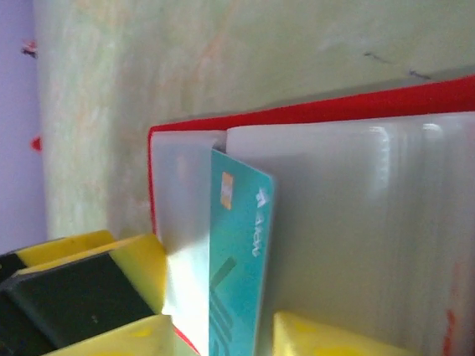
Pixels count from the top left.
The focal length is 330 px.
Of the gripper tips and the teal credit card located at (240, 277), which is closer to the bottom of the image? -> The gripper tips are nearer the bottom of the image than the teal credit card located at (240, 277).
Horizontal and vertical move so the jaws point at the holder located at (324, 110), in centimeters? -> Just 2.8cm to the right and 5.7cm up.
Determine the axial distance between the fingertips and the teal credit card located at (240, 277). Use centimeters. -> Close to 1.5cm.
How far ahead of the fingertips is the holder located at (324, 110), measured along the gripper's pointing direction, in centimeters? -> About 2.4cm, forward only.
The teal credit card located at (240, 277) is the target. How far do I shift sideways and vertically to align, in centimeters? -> Shift it 0.6cm to the right and 0.7cm up.
